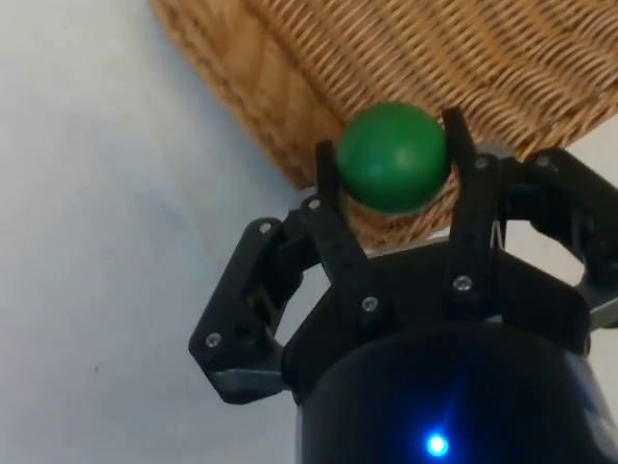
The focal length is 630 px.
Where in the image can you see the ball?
(393,156)

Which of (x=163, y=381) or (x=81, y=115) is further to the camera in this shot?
(x=163, y=381)

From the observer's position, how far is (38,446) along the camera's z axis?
49.1 cm

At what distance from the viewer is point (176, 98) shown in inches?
14.08

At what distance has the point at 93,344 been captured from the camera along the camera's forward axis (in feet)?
1.46

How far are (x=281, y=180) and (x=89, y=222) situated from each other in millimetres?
121

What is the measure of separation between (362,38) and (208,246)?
0.533 feet

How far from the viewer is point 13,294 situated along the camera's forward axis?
0.42 metres

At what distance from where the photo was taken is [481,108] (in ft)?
1.14

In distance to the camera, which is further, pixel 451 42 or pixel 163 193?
pixel 163 193

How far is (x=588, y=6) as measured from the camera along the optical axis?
1.087 feet

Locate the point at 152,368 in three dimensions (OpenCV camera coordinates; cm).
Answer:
(-11.2, 9.8, 45.9)

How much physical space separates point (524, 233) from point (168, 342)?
255 millimetres

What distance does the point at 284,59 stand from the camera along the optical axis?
1.098 ft

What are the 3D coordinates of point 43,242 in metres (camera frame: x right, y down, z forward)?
(-0.165, 0.007, 0.401)

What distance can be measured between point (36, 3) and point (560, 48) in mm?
271

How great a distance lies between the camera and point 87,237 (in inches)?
15.78
